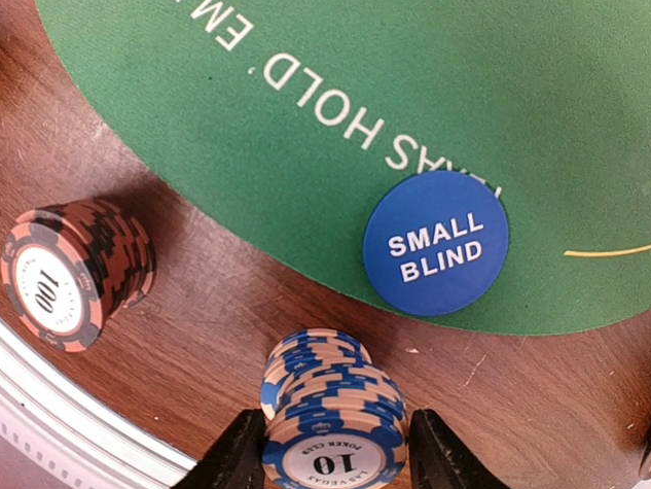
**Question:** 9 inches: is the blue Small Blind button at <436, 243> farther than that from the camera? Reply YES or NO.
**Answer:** NO.

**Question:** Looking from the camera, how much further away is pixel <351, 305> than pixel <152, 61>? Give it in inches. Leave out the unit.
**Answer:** 1.2

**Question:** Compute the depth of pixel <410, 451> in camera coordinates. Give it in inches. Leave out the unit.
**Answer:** 3.5

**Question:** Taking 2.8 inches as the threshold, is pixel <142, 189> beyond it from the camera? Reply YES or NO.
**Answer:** YES.

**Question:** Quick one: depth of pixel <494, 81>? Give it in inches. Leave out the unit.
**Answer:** 3.6

